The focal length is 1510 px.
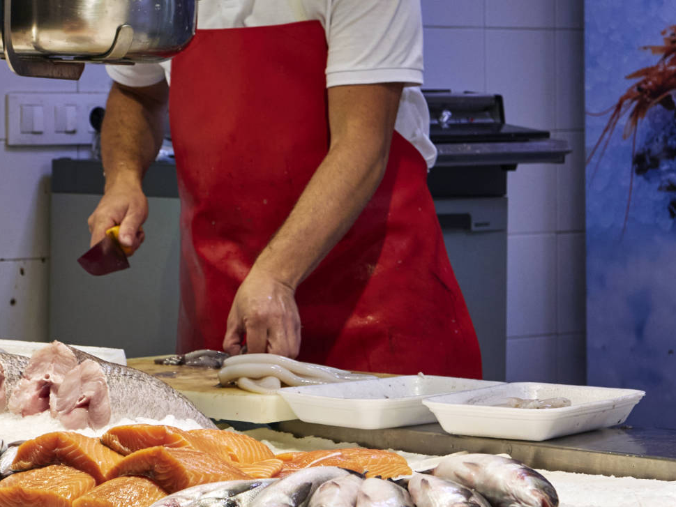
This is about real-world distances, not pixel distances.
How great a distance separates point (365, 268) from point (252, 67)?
0.42 meters

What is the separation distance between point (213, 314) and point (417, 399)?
95 cm

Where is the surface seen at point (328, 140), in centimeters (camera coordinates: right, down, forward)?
(-2, -21, 280)

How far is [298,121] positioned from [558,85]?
2.46 metres

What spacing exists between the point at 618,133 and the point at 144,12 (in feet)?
10.8

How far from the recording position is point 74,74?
167cm

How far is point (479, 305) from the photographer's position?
4022 millimetres

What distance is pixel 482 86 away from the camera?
4.90 meters

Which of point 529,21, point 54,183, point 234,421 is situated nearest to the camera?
point 234,421

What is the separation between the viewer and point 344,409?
1.96 metres

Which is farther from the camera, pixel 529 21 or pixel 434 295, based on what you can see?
pixel 529 21

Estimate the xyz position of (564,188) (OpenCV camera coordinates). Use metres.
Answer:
(0.75, -0.22, 5.10)

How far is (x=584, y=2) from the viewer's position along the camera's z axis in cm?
479

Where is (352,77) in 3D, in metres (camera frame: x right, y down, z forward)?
(0.03, -0.31, 2.63)

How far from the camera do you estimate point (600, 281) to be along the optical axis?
4746mm

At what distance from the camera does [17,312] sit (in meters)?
4.01

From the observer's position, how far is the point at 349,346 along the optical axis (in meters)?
2.77

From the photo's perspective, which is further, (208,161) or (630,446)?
(208,161)

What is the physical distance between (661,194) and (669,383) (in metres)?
0.56

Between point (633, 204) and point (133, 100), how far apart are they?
208cm

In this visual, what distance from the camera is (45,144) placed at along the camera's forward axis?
3973 millimetres

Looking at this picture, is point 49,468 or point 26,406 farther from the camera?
point 26,406

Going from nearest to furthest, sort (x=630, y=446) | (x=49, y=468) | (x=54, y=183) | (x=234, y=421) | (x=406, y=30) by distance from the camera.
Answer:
(x=49, y=468)
(x=630, y=446)
(x=234, y=421)
(x=406, y=30)
(x=54, y=183)
